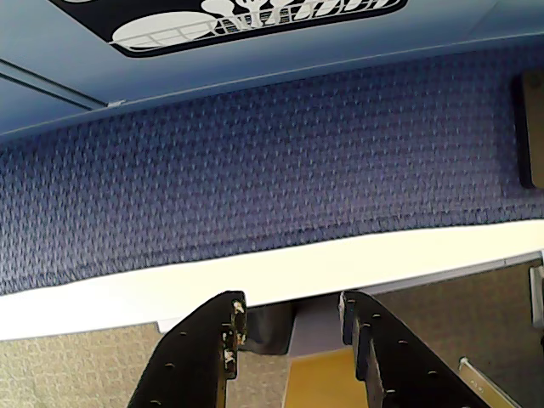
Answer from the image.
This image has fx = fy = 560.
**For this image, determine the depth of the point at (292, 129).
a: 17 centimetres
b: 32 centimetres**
b: 32 centimetres

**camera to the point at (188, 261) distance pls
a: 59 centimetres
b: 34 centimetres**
b: 34 centimetres

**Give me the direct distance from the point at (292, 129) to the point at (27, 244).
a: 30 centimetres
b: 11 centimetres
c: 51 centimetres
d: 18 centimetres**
d: 18 centimetres

